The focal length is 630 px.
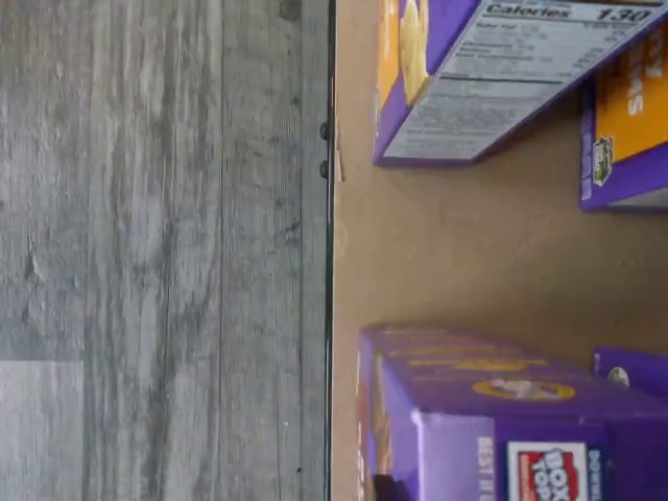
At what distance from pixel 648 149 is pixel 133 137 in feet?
0.89

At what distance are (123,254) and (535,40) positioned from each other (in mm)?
278

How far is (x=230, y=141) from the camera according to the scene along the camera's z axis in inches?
14.72

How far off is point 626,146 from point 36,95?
316 millimetres

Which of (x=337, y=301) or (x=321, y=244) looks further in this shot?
(x=321, y=244)

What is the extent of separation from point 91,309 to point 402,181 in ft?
0.63

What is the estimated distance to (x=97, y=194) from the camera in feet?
1.20

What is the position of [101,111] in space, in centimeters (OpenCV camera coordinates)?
(-14.0, -8.8, 36.8)

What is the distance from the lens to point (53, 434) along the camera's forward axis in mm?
357

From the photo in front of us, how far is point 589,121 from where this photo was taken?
30.3 cm

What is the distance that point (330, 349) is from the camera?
0.31 m

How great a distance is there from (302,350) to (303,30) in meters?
0.19

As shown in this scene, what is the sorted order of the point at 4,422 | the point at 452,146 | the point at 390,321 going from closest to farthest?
the point at 452,146, the point at 390,321, the point at 4,422

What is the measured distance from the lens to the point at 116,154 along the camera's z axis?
36.8cm

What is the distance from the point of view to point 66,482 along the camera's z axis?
1.169 ft

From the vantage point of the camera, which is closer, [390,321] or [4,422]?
[390,321]

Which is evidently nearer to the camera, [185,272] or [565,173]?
[565,173]

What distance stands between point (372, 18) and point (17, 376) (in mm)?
274

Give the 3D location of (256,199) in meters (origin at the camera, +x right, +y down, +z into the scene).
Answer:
(-0.052, -0.037, 0.374)

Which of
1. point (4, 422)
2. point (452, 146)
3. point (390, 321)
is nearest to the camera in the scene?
point (452, 146)

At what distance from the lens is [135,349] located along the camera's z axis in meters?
0.36

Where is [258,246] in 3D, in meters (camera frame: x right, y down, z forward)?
(-0.050, -0.009, 0.372)

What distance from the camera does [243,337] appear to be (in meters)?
0.37
